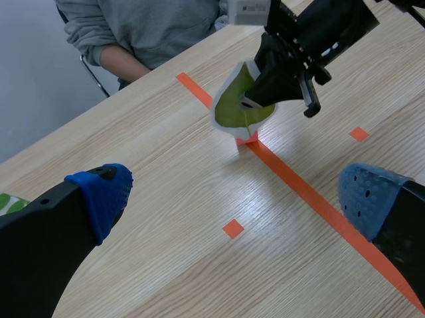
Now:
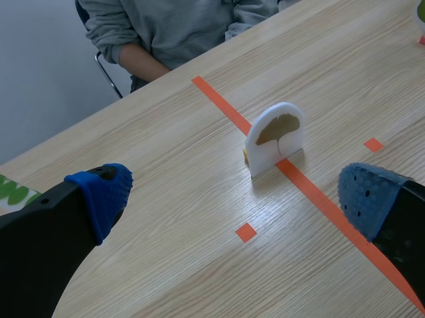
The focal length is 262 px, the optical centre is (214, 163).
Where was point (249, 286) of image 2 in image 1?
[237, 283]
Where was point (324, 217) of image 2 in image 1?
[311, 209]
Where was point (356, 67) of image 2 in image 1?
[340, 56]
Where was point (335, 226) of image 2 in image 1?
[321, 218]
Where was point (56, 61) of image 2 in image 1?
[41, 63]
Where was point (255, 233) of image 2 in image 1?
[243, 229]
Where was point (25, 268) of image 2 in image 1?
on the gripper
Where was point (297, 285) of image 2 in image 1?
[285, 279]
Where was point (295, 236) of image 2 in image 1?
[283, 230]
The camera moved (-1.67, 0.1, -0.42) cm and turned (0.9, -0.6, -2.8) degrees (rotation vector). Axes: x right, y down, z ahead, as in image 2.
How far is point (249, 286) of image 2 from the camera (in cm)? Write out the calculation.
Match in image 1: (237, 283)
Lens distortion: small
Corrected for the turn = (237, 283) rotated by (-0.9, 0.6, 2.8) degrees = (234, 289)
Shift in x = 234 - 249 = -15 px
Pixels from centre = 234 - 214 = 20 px
Depth = (focal length * move right - pixels from centre * move ahead) / shift = (262 * (-1.67) - 20 * (-0.42)) / (-15) = (-437.54 - (-8.4)) / (-15) = -429.14 / (-15) = 28.6 cm
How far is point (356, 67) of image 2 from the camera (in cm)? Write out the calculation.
Match in image 1: (340, 56)
Lens distortion: small
Corrected for the turn = (340, 56) rotated by (-0.9, 0.6, 2.8) degrees = (348, 67)
Shift in x = 348 - 356 = -8 px, too small to triangulate
Estimated depth ~ 42.8 cm
